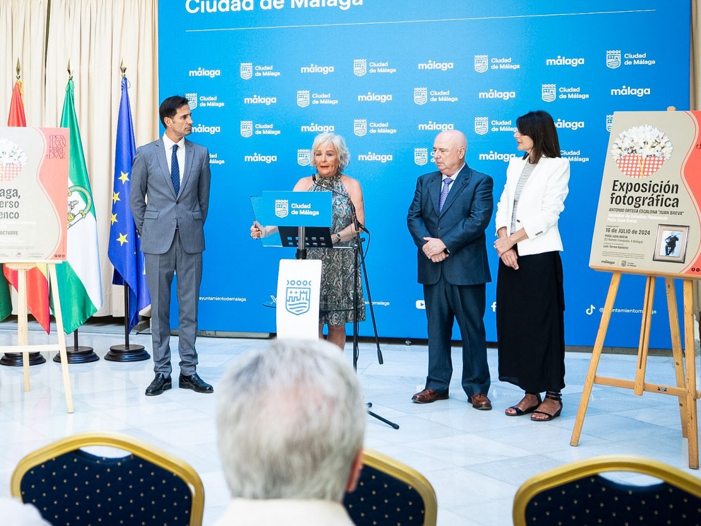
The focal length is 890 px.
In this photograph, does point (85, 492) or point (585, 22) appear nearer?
point (85, 492)

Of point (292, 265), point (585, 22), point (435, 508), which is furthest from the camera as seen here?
point (585, 22)

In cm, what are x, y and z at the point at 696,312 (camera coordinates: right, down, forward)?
(270, 39, 706)

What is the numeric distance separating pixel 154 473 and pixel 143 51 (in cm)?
668

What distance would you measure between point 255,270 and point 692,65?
152 inches

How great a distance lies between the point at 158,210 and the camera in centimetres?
560

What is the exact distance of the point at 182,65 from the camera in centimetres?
762

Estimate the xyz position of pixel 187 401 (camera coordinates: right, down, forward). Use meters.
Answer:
(-1.00, 0.84, 5.43)

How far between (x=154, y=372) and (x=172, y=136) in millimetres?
1678

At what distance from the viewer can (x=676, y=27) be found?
673 cm

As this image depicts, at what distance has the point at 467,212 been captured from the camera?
5.24m

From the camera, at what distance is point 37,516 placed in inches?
53.2

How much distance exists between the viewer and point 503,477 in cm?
399

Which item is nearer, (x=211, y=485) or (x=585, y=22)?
(x=211, y=485)

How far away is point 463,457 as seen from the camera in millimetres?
4298

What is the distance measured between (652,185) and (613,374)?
7.63 feet

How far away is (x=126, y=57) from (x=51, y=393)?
3.63 metres

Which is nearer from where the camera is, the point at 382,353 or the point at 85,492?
the point at 85,492

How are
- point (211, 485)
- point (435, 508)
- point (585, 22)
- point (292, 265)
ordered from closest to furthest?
point (435, 508)
point (211, 485)
point (292, 265)
point (585, 22)

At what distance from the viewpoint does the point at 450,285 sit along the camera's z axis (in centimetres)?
534

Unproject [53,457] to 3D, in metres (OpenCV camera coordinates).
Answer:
(-0.64, 0.42, 1.91)

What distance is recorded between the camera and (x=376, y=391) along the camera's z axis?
577cm

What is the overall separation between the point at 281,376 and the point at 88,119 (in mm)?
7393
